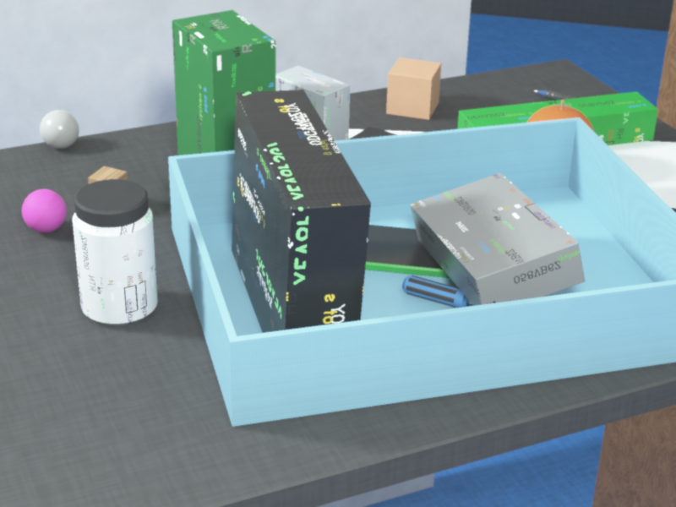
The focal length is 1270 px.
### Judging by depth only, is the box at (296,215) nearer to the viewer than the ball at (59,129)?
Yes

### Judging by depth only, is the spot at pixel (177,57) nearer to the viewer than the spot at pixel (256,302)?
No

### Judging by depth only, is the spot at pixel (353,68) nearer to the viewer than the spot at pixel (559,292)?
No

### Judging by depth only, is the spot at pixel (369,101) nearer to the viewer than the spot at pixel (548,164)?
No

### Report the depth value at the spot at pixel (258,56). Reply in plain English.
It's about 116 cm away.

### Estimate the real-world distance between the ball at (59,129) and the box at (296,215). Reply in plain English.
I get 49 cm.

